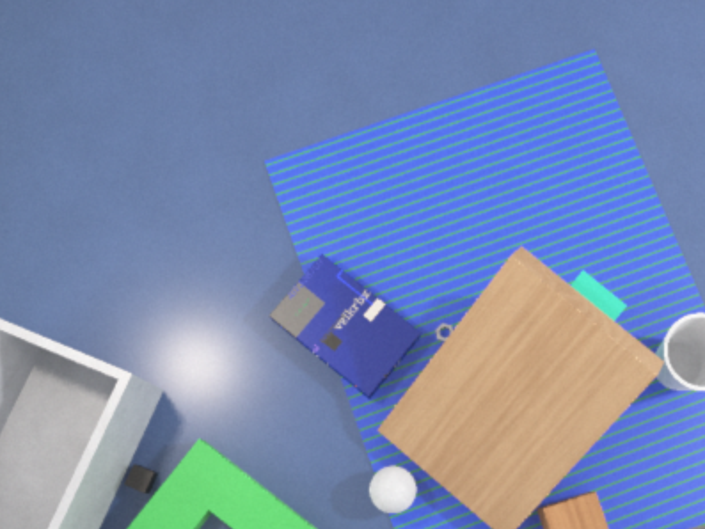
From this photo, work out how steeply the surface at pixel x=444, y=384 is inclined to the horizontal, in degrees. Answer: 37
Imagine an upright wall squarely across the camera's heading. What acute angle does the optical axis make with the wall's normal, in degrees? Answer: 76
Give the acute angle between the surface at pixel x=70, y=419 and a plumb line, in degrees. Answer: 90
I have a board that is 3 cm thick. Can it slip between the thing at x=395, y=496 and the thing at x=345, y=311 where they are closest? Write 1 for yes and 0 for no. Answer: 1
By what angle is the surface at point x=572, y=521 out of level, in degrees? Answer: 0
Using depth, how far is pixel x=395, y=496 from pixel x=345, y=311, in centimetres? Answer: 18
